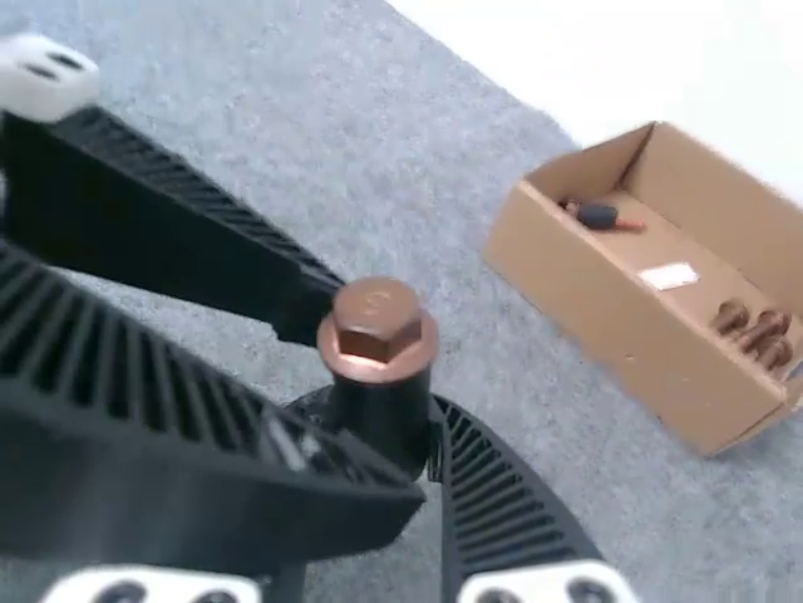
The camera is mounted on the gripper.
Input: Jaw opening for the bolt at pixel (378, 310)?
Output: Looks like 0.6 in.
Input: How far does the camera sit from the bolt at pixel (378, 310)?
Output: Around 3.8 in.
